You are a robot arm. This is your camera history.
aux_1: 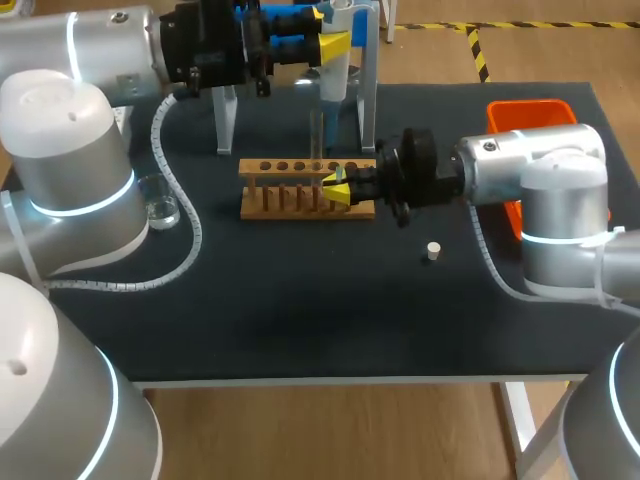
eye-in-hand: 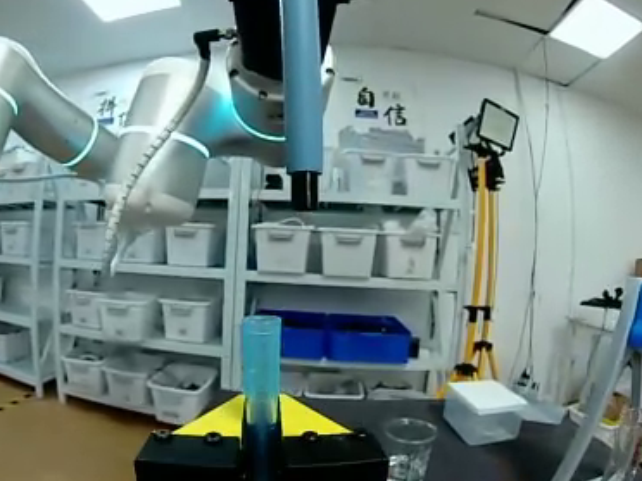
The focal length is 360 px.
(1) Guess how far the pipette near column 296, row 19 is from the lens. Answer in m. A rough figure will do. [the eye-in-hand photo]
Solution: 0.1 m
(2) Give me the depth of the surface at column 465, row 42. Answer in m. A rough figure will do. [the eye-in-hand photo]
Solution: 2.2 m
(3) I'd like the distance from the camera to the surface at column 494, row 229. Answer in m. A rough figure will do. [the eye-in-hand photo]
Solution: 2.0 m
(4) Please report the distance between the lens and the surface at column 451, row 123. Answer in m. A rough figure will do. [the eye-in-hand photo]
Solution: 2.4 m
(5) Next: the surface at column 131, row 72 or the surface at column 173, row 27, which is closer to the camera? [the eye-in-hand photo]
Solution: the surface at column 173, row 27
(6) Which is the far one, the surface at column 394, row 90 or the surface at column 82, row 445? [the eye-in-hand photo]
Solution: the surface at column 394, row 90
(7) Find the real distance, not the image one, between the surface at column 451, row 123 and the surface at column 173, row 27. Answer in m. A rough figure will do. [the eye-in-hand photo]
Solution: 2.1 m
